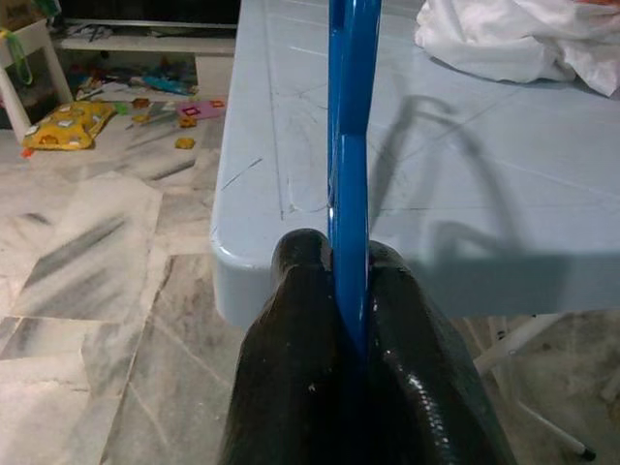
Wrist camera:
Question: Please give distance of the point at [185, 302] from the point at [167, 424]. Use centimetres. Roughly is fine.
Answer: about 32 centimetres

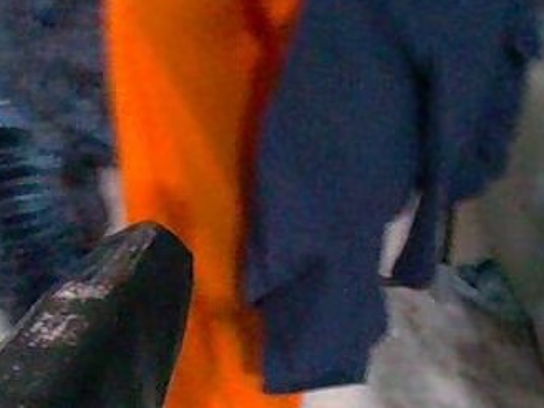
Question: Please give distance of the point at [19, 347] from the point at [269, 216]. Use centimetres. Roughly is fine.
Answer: about 23 centimetres

